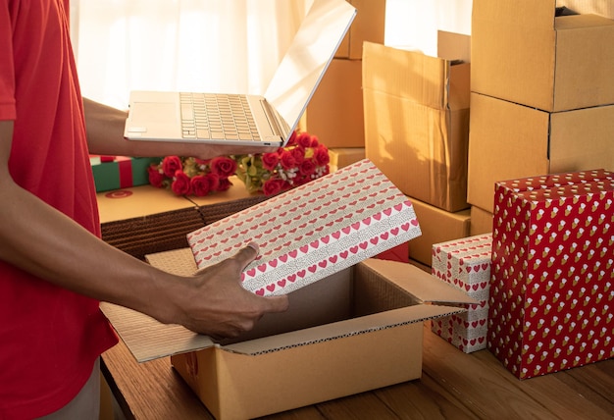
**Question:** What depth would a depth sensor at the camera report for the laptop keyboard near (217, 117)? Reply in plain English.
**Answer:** About 1.64 m.

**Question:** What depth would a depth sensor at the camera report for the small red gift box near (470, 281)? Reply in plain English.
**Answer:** About 1.64 m.

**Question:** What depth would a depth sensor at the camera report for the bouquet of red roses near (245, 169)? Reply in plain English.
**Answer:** About 2.13 m.

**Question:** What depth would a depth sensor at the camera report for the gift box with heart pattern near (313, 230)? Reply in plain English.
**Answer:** About 1.50 m.

